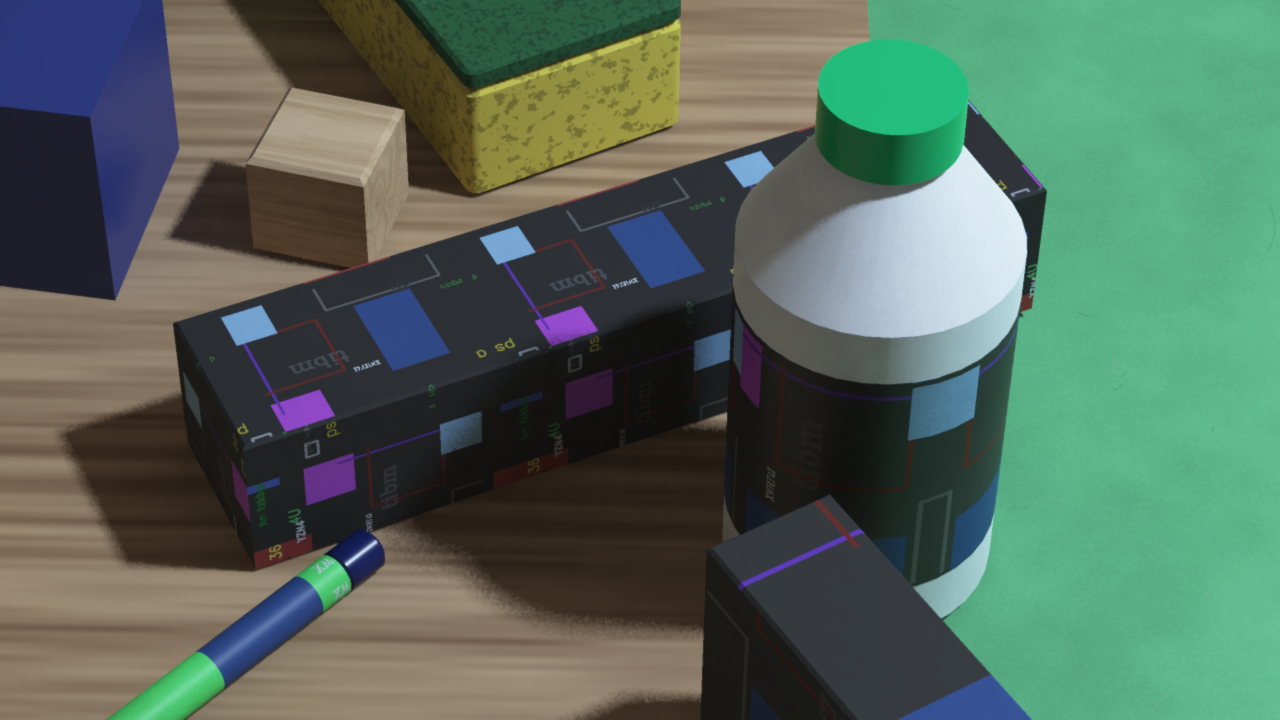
**Question:** Distance of the block located at (327, 178) from camera < 500 millimetres?
**Answer:** no

**Question:** Is the bottle located at (878, 322) or is pixel (591, 237) the farther one from the camera?
**Answer:** pixel (591, 237)

**Question:** Give me the range from the camera to pixel (629, 354). In mm, please. Write numbers in words.
**Answer:** seven hundred thirty-seven millimetres

**Question:** Looking at this photo, what's the depth of the box located at (488, 352)? In mm, please. Write numbers in words.
**Answer:** seven hundred twenty-three millimetres

**Question:** In three-dimensional space, how far apart are the block located at (327, 178) and the box located at (488, 352)? In mm, please. Write numbers in words.
**Answer:** eighty-two millimetres

